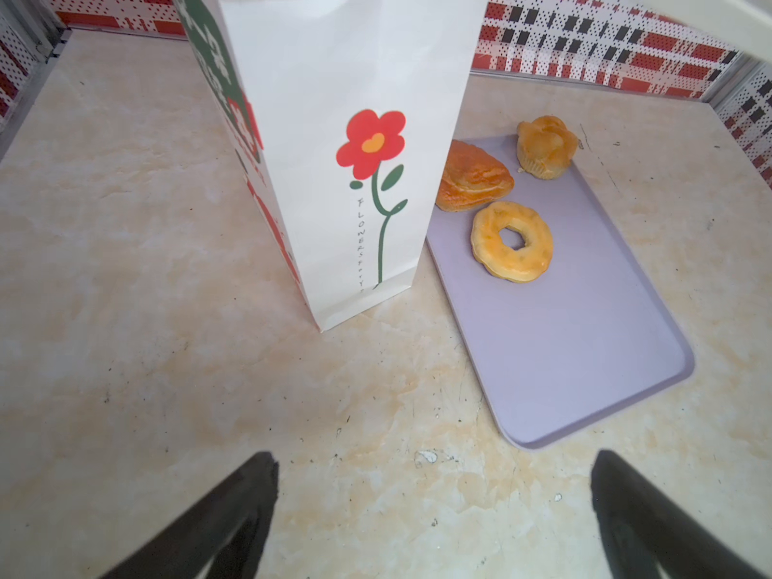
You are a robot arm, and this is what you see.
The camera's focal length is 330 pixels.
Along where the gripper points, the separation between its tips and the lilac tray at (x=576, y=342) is 24.2 centimetres.
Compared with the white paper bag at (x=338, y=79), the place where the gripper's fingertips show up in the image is lower.
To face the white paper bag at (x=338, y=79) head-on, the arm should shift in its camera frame up.
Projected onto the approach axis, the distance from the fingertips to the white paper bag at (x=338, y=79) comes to 9.1 centimetres.
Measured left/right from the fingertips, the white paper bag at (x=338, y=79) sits 3.7 centimetres to the left.
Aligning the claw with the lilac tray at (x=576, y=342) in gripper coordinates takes 16.6 centimetres to the right and 13.3 centimetres down.
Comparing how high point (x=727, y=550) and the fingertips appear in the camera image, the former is lower.
